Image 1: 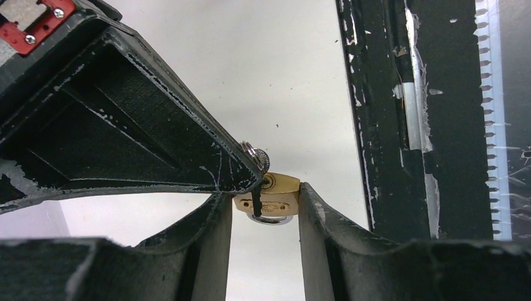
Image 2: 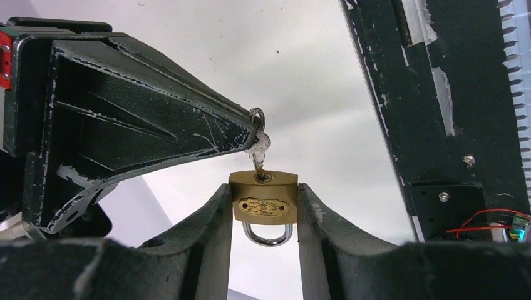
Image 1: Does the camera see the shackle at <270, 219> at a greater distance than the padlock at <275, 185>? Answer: yep
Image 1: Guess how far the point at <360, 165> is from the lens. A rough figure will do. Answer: 312 mm from the camera.
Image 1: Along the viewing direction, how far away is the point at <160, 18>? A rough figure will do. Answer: Maybe 388 mm.
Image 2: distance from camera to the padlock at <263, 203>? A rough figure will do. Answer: Approximately 140 mm.
